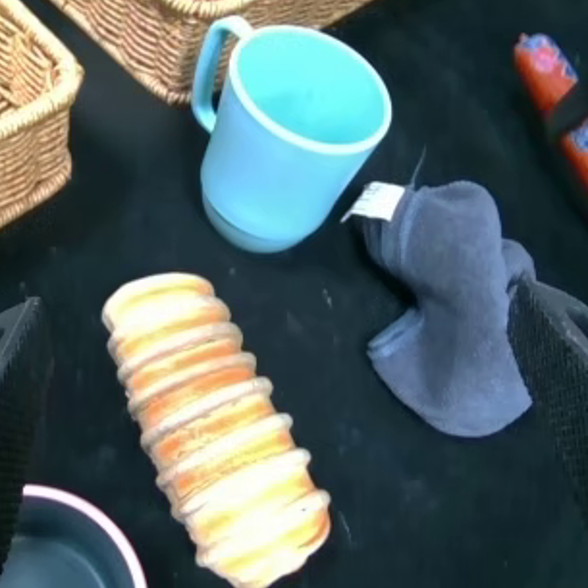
**Question:** Suppose a fan blew on the cloth near x=440, y=353 from the side that faces the centre of the picture. Which way would it get pushed, right or left?
**Answer:** Right.

**Question:** Which way should the cloth near x=440, y=353 be pushed to move it toward the nearest side edge of the photo, right or left?
**Answer:** Right.

